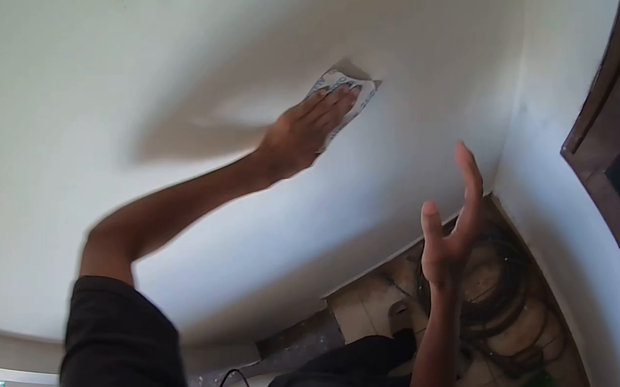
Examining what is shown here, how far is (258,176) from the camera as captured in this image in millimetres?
419

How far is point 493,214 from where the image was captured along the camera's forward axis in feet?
4.080

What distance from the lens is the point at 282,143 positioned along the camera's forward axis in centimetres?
41.8

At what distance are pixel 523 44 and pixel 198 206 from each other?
0.686 meters

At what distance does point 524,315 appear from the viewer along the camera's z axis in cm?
102.6

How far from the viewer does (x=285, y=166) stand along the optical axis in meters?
0.439

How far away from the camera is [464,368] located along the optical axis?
1.084 meters

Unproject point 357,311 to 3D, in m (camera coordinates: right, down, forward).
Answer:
(0.241, 0.588, 1.433)

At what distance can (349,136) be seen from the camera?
0.492m

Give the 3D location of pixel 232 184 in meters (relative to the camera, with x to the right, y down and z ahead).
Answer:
(-0.102, -0.012, 0.398)

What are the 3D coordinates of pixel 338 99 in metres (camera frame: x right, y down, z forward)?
(0.042, -0.136, 0.424)

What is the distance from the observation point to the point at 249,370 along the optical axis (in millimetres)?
1851

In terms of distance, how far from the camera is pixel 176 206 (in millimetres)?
340

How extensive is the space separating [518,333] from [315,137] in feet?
4.214
